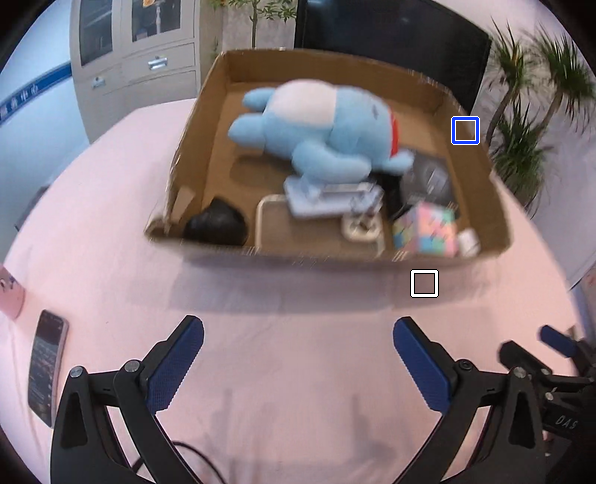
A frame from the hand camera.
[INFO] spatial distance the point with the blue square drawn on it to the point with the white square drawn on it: 29.0 cm
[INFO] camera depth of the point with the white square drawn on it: 25.4 cm
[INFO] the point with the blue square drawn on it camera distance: 28.3 cm
